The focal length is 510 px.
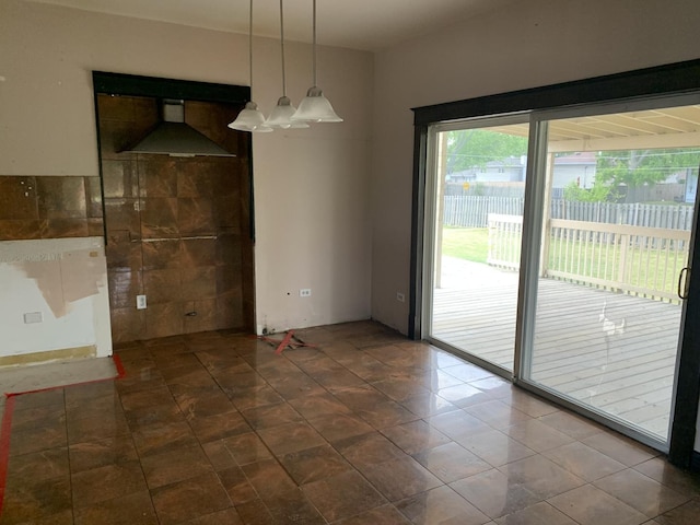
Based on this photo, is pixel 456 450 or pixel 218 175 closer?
pixel 456 450

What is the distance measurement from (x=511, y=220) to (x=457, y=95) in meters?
1.13

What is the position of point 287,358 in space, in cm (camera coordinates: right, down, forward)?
(-55, 84, 449)

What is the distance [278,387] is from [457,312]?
216 centimetres

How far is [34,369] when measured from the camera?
13.6ft

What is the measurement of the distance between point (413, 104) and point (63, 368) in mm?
3800

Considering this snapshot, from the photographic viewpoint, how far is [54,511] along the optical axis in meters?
2.42

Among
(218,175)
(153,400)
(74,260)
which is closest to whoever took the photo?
(153,400)

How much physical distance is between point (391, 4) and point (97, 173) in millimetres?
2715

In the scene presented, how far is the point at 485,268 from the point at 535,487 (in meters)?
2.27

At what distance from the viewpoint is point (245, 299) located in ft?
17.6

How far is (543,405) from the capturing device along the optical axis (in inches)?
143

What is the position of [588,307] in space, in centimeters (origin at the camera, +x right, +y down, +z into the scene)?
(165, 31, 352)

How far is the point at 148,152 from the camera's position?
14.2ft

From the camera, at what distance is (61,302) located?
426cm

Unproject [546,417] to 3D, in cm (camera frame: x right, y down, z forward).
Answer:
(132, 104, 344)

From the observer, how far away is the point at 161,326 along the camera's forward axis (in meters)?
5.05

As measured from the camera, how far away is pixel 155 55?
432 centimetres

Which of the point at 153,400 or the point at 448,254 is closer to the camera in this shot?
the point at 153,400

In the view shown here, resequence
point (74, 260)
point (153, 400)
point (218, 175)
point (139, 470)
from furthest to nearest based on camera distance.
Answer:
point (218, 175), point (74, 260), point (153, 400), point (139, 470)

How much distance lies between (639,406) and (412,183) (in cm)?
261

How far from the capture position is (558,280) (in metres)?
3.69
